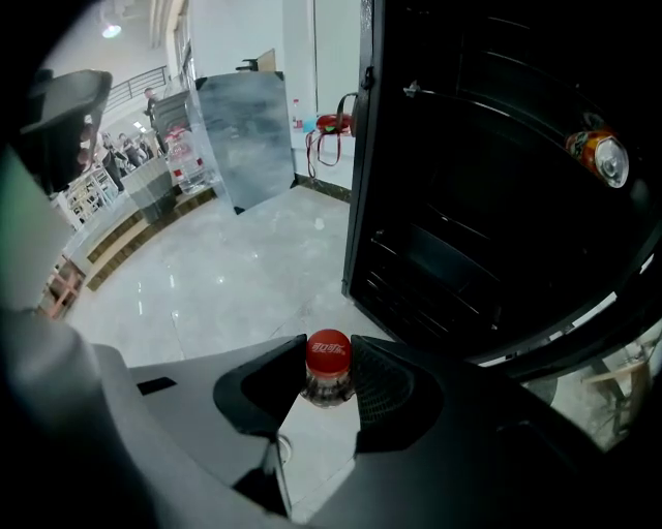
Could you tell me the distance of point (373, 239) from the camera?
0.34 m

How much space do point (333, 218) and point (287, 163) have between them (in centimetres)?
56.6

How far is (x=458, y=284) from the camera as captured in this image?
0.32 metres

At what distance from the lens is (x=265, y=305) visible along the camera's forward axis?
1.688ft

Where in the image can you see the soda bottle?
(328, 354)

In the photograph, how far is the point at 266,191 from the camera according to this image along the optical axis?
97.4 cm

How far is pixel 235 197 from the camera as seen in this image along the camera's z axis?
0.84 m

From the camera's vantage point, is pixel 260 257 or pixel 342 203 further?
pixel 342 203

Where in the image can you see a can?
(599,154)

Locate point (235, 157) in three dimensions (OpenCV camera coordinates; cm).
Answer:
(-53.1, -58.3, 70.3)

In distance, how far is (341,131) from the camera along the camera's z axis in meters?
0.68

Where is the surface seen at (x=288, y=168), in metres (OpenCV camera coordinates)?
(-0.299, -0.659, 1.000)

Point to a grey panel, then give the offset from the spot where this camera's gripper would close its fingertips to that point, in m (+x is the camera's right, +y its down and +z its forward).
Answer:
(242, 134), offset (-0.475, -0.752, 0.548)

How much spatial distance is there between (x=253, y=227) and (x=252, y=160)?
1.383ft

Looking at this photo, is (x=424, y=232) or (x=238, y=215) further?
(x=238, y=215)

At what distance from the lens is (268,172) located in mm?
906

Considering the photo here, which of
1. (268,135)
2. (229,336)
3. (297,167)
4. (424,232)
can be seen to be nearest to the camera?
(424,232)

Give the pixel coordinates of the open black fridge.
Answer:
[486,185]

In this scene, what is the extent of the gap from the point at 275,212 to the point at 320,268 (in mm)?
524

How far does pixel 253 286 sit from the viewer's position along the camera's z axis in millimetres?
564

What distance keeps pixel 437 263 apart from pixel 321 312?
37.0 cm
